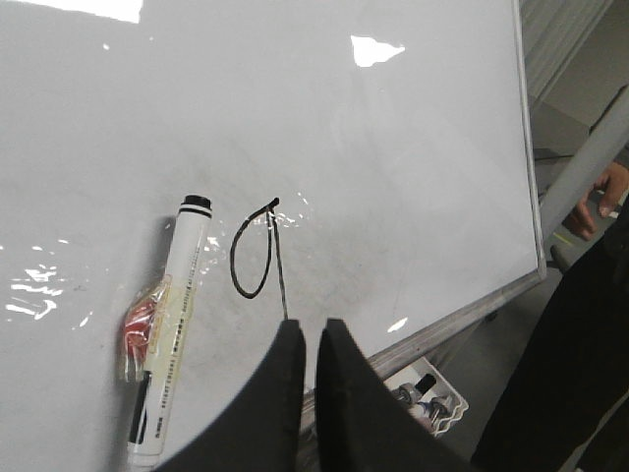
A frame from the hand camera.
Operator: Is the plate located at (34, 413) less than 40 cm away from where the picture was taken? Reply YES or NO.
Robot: not in the image
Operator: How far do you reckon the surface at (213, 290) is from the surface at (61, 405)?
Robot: 8.8 cm
